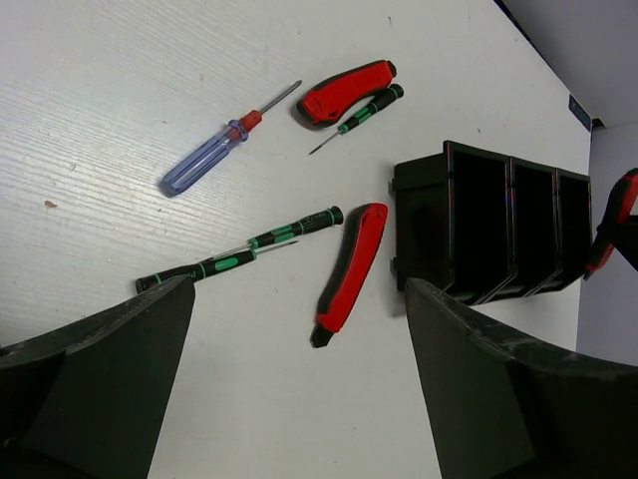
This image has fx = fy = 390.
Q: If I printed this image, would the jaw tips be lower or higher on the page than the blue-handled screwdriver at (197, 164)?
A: lower
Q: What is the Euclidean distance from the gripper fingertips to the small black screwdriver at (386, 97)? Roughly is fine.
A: 34 cm
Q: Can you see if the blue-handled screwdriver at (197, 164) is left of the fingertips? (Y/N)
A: Y
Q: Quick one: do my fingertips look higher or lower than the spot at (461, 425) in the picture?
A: higher
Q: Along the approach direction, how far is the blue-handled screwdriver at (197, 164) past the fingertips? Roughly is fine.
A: 16 cm
